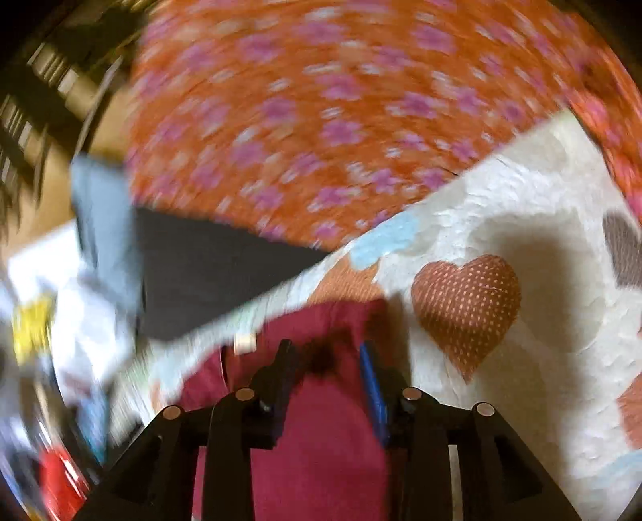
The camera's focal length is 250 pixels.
Q1. Pick the farther one: point (335, 234) or point (395, 357).
A: point (395, 357) B: point (335, 234)
A1. B: point (335, 234)

Q2. Quick one: depth of point (177, 116)?
A: 17 centimeters B: 24 centimeters
A2. A: 17 centimeters

Q3. Which lies at a shorter distance from the camera: point (481, 233) or point (175, 362)?
A: point (175, 362) B: point (481, 233)
A3. B: point (481, 233)

